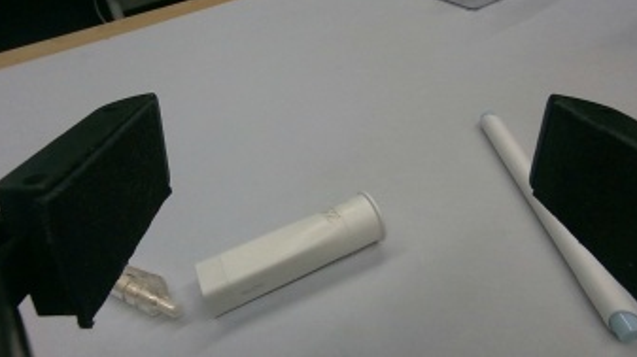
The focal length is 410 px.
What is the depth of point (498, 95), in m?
0.307
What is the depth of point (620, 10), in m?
0.409
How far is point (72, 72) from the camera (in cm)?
38.2
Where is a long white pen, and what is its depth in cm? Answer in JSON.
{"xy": [603, 291], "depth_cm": 17.2}
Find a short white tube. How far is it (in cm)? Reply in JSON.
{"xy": [278, 257], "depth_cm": 18.5}
